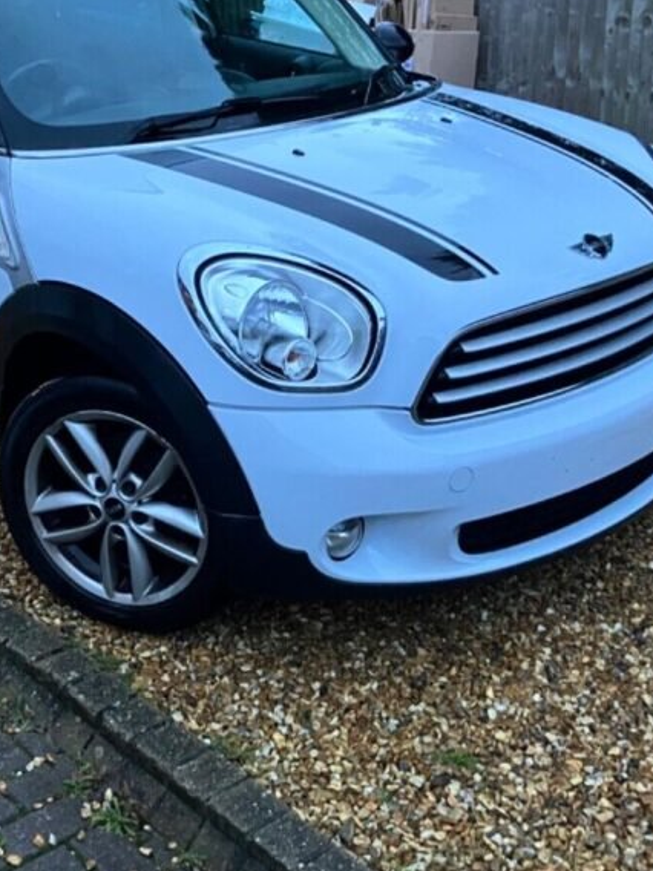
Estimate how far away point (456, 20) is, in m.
8.25
